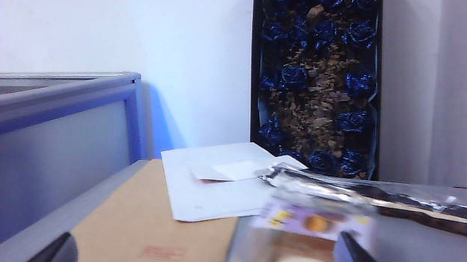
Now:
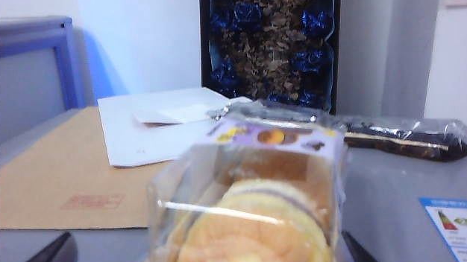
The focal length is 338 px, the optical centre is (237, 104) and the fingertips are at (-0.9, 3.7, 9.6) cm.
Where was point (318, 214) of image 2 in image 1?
out of view
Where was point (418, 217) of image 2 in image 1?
out of view
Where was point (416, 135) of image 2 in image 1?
[449, 208]
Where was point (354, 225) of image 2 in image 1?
out of view
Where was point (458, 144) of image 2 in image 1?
out of view
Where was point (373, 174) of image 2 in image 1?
[405, 246]
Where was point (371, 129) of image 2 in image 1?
[407, 199]
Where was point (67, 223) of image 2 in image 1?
out of view
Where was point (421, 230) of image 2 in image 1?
out of view
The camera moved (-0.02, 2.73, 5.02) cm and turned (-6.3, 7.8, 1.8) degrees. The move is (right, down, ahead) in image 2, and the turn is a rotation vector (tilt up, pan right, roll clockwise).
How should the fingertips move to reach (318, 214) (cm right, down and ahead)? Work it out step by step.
In image 1: out of view, so can't triangulate
Estimated depth ~ 12.9 cm
Right of the camera = (x - centre x) * depth / focal length = (318 - 237) * 12.9 / 338 = 3.1 cm
Down from the camera = (y - centre y) * depth / focal length = (214 - 104) * 12.9 / 338 = 4.2 cm
Offset = (right, down, depth) - fingertips = (3.1, 4.2, 12.9) - (-0.9, 3.7, 9.6) = (4.0, 0.5, 3.3) cm
Between the fingers? no
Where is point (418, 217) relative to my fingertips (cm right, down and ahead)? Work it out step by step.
In image 1: out of view, so can't triangulate
Estimated depth ~ 20.0 cm
Right of the camera = (x - centre x) * depth / focal length = (418 - 237) * 20.0 / 338 = 10.7 cm
Down from the camera = (y - centre y) * depth / focal length = (217 - 104) * 20.0 / 338 = 6.7 cm
Offset = (right, down, depth) - fingertips = (10.7, 6.7, 20.0) - (-0.9, 3.7, 9.6) = (11.6, 3.0, 10.4) cm
Between the fingers? no
